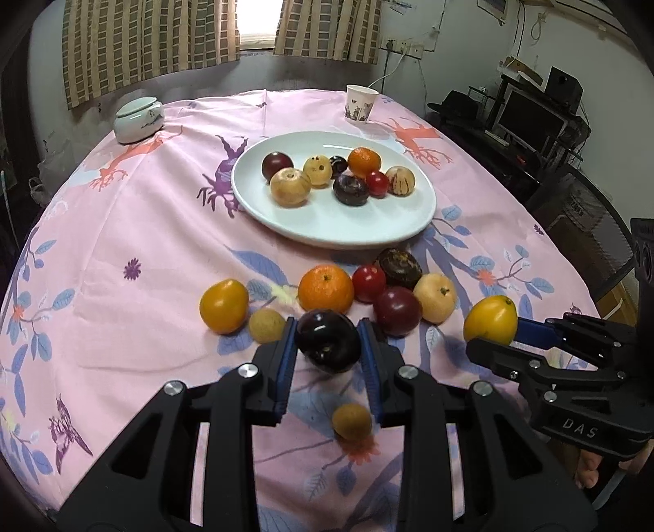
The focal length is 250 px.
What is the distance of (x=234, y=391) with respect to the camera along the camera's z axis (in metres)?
0.065

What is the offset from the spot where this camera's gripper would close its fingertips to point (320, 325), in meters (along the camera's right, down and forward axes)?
(-0.002, -0.006, -0.023)

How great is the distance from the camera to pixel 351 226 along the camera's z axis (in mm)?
273

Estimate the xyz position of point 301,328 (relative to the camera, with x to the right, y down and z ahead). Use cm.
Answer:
(-1.1, 3.0, 10.7)

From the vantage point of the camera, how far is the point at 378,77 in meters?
1.024

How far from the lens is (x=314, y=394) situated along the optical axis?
162mm

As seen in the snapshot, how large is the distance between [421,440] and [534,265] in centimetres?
35.4

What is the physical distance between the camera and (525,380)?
8.9 cm

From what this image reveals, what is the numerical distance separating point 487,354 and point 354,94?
1.723 ft

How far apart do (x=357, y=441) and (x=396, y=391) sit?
0.106 m

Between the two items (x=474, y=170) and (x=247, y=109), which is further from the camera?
(x=247, y=109)

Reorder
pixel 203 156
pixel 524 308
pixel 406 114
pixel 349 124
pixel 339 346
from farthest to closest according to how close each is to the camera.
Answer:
1. pixel 406 114
2. pixel 349 124
3. pixel 203 156
4. pixel 524 308
5. pixel 339 346

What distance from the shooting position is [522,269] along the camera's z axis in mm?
263

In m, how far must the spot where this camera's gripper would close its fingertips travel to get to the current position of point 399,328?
0.078

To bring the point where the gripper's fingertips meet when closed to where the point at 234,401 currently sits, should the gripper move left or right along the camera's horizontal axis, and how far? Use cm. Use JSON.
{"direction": "left", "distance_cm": 2.7}

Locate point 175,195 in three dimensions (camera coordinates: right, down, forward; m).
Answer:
(-0.201, -0.085, 0.283)

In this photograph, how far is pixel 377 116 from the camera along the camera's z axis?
1.806 feet

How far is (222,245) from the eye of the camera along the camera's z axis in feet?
0.761

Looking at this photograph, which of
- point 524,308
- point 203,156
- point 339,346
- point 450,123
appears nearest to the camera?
point 339,346

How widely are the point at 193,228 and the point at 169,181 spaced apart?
0.132m

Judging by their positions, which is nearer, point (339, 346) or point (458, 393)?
point (458, 393)

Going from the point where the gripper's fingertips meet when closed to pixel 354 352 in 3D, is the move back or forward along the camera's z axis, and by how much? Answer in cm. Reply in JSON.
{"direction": "back", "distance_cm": 2.7}

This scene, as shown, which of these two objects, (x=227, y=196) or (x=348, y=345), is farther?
(x=227, y=196)

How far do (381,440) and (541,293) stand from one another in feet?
0.901

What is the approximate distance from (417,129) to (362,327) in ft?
1.822

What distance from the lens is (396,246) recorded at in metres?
0.266

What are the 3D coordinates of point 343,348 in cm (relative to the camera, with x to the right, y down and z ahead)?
(0.7, 3.8, 10.3)
